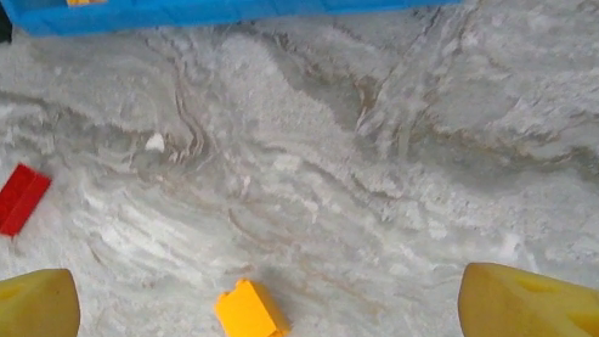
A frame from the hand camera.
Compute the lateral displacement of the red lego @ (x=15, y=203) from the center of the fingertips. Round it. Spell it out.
Left: nine inches

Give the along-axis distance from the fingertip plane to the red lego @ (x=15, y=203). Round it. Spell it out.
Twelve inches

